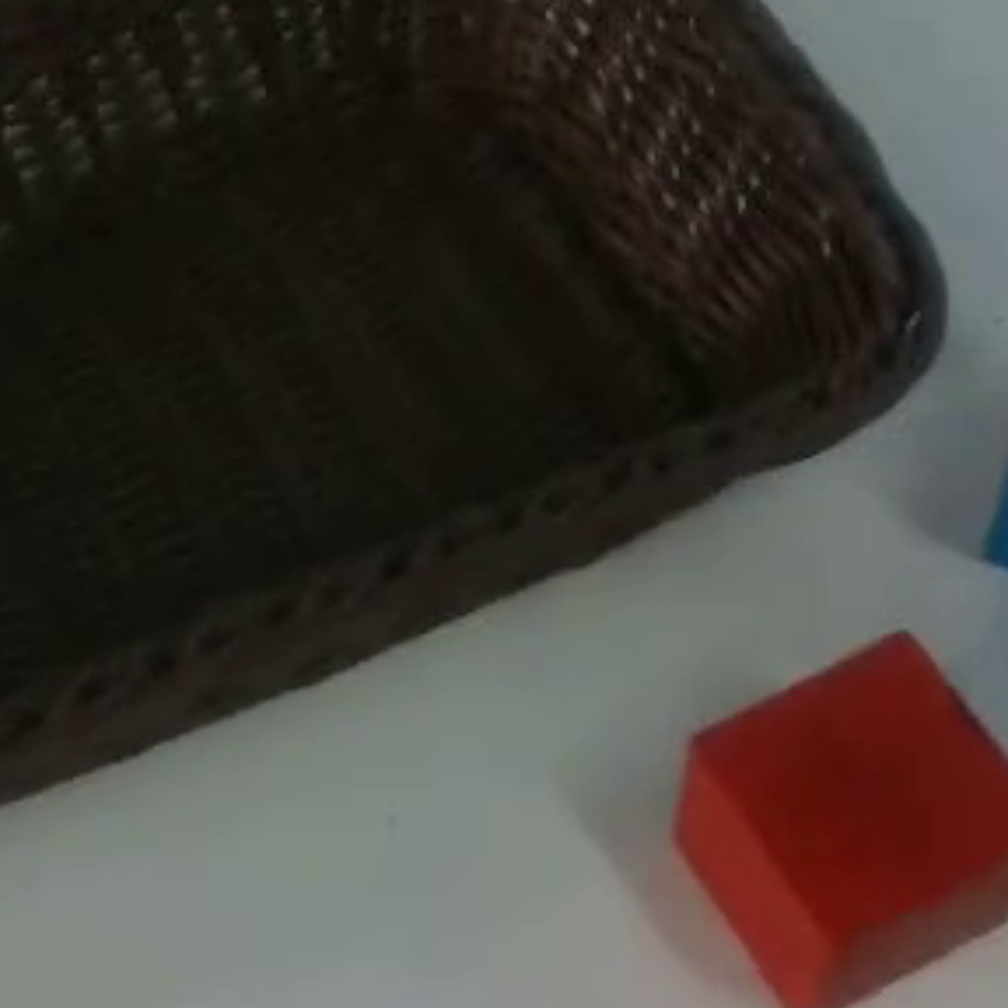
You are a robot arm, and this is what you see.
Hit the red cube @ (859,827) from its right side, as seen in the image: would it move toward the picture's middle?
yes

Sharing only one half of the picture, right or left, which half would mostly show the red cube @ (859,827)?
right

